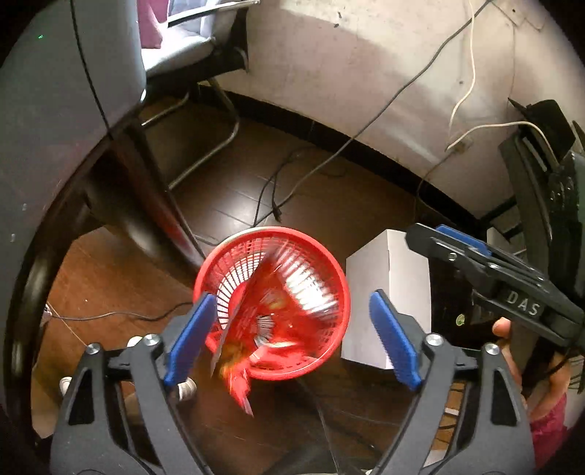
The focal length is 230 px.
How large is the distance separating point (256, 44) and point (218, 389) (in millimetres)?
1214

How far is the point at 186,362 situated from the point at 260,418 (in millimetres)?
755

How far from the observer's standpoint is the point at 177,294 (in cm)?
69.6

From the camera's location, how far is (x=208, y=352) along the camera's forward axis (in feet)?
2.051

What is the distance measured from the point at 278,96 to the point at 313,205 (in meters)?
0.485

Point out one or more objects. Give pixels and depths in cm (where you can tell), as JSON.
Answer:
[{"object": "red mesh wastebasket", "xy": [322, 278]}, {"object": "white box", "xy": [409, 285], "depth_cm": 53.0}, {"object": "blurred red snack wrapper", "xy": [240, 358]}, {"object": "grey table", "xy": [55, 110]}]

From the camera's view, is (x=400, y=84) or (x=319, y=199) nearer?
(x=400, y=84)

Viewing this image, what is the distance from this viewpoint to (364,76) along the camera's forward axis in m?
0.604

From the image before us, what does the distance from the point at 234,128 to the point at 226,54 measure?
1.837ft

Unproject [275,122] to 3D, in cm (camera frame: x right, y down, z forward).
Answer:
(-7.6, -50.1, 92.1)

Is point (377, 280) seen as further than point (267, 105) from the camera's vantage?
No

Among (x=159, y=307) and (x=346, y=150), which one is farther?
(x=346, y=150)

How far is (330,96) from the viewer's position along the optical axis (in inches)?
28.34

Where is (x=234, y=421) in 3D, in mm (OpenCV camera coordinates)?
(-195, 630, 544)

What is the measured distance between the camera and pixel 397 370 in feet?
0.251

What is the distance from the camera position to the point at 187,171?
867 millimetres

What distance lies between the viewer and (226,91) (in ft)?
2.694

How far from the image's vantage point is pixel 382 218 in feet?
3.186
